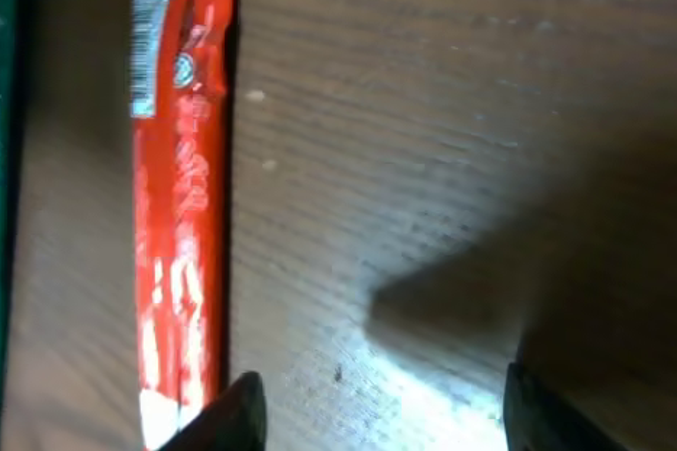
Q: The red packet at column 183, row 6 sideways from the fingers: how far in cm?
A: left 4.9 centimetres
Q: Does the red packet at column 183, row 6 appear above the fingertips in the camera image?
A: yes
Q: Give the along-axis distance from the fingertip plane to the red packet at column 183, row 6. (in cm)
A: 6.1 centimetres
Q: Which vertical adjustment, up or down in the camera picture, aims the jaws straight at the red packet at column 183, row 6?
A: up
